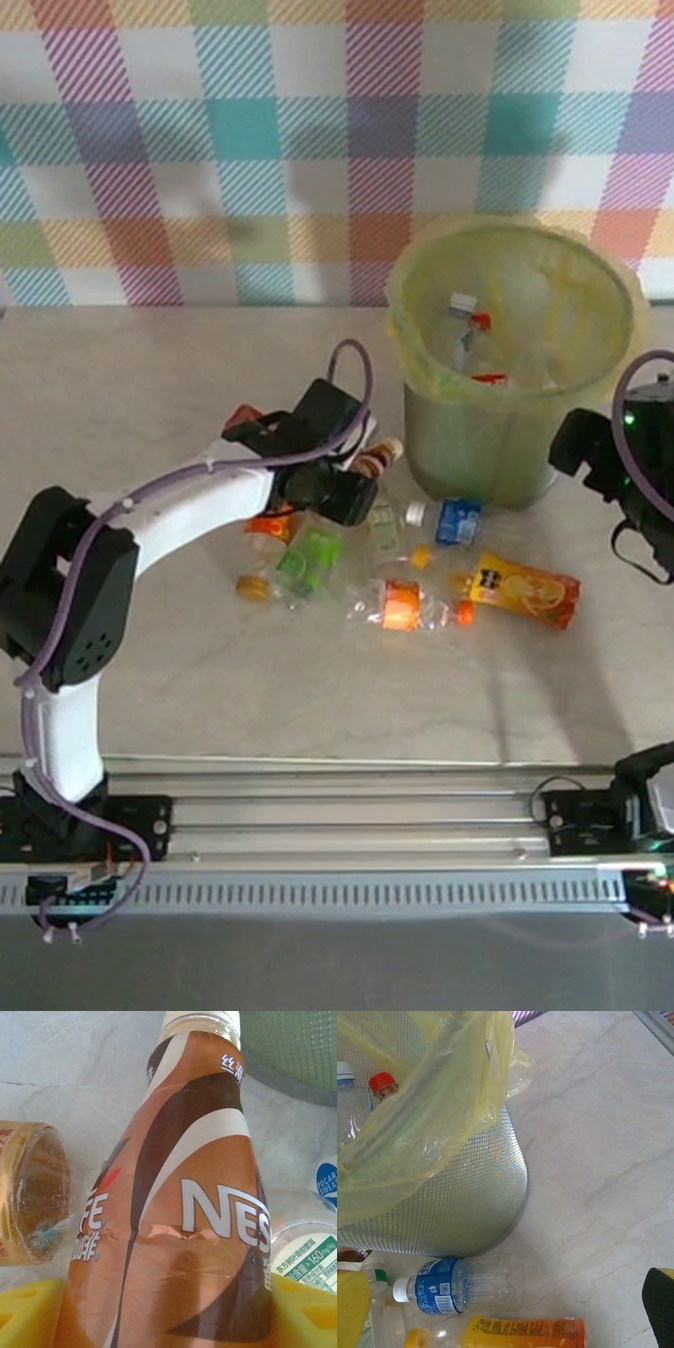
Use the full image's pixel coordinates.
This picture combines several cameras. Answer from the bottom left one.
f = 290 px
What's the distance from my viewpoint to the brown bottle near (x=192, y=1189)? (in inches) 2.6 inches
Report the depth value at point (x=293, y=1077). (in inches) 6.0 inches
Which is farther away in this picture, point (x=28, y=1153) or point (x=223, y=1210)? point (x=28, y=1153)
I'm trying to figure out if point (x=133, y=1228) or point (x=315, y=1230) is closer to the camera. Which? point (x=133, y=1228)
